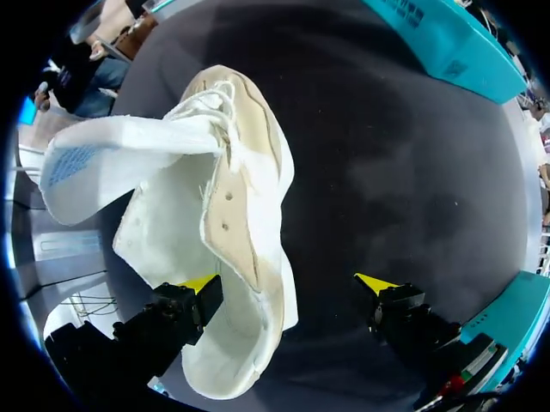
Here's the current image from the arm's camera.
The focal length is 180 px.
(1) need distance point (290, 136) to point (314, 251)
(in cm) Write numbers in words.
Solution: twelve centimetres
(2) Can you measure point (318, 250) to point (304, 348), in cm? Write numbers in words.
Solution: thirteen centimetres
(3) How far is point (341, 176) from where the picture was taken, in cm? Write numbers in words.
Solution: seventeen centimetres
(4) Point (354, 113) — depth, in cm? Write numbers in words.
Solution: seventeen centimetres
(5) distance from camera to point (414, 263), in cm? Write numbers in words.
Solution: sixteen centimetres
(6) depth from camera for point (290, 136)
(in cm) Write numbers in words.
Solution: eighteen centimetres
